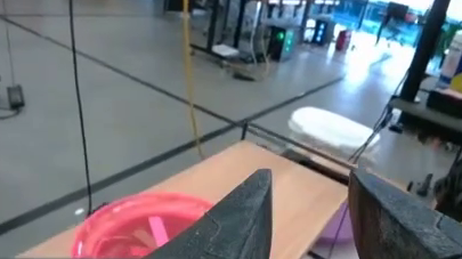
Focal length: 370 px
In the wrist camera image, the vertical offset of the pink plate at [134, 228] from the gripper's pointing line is 6 in down.
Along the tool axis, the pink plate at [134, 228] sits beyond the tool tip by 8 in.
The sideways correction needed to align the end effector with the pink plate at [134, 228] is 6 in left.
